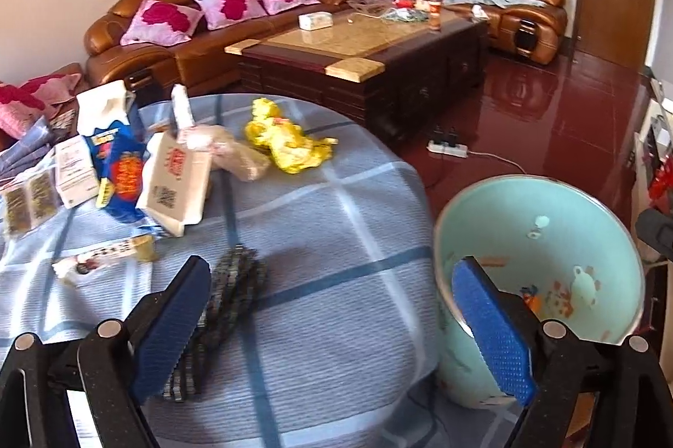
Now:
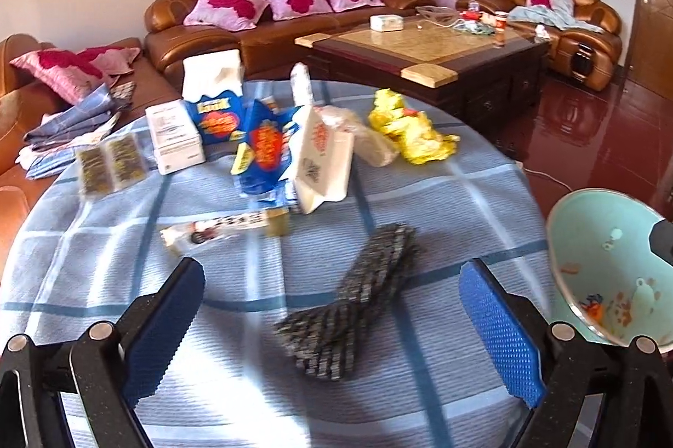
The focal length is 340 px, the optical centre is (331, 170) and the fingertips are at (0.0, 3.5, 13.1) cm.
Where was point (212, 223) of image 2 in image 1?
[90, 255]
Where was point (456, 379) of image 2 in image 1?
[297, 408]
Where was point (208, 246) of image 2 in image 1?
[95, 275]
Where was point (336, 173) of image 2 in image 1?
[193, 196]
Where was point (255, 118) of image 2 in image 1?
[114, 152]
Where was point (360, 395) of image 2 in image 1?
[203, 417]
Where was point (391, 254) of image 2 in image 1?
[227, 278]
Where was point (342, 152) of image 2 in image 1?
[200, 174]
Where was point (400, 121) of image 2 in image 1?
[268, 131]
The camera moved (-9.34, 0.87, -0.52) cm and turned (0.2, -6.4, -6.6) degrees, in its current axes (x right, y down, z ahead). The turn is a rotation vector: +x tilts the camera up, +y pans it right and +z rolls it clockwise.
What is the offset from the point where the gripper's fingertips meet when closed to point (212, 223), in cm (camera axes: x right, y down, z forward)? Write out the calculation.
Same point in image 1: (90, 255)
Lens distortion: too large to triangulate
Depth ≈ 26.0 cm
Right of the camera ≈ -9.6 cm
Down from the camera ≈ 4.3 cm
From the fingertips = (right, down, depth) - fingertips = (-9.6, 4.3, 26.0) - (0.0, 3.5, 13.1) = (-9.6, 0.8, 12.9) cm
Would closing now pinch that exact spot? no
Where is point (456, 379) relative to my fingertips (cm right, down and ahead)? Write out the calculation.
Same point in image 1: (297, 408)
Lens distortion: too large to triangulate
Depth ≈ 16.6 cm
Right of the camera ≈ 7.6 cm
Down from the camera ≈ 12.7 cm
From the fingertips = (right, down, depth) - fingertips = (7.6, 12.7, 16.6) - (0.0, 3.5, 13.1) = (7.6, 9.2, 3.5) cm
Would closing now pinch that exact spot? no
